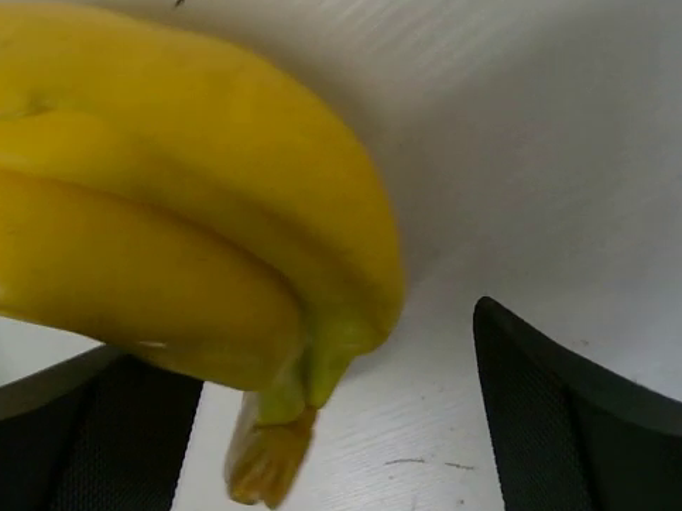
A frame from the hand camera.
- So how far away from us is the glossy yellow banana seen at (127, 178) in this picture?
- 3.3 in
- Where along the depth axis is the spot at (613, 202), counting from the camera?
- 5.5 in
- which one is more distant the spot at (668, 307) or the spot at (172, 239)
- the spot at (668, 307)
